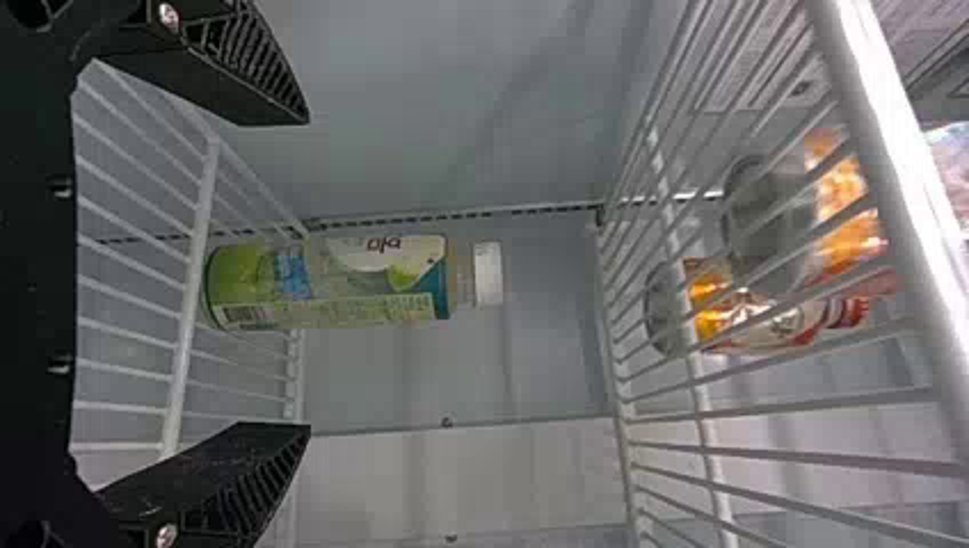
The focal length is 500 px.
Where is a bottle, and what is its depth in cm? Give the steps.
Pixel: (321, 281)
Opposite edges: (203, 288), (500, 274)
Apparent size = sqrt((500 - 203)**2 + (288 - 274)**2) = 297 px
Physical size ~ 17.4 cm
Depth = focal length * physical size / apparent size = 500 * 17.4 / 297 = 29.3 cm
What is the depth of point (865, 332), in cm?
13.2
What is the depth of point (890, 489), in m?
0.40
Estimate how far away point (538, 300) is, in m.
0.47
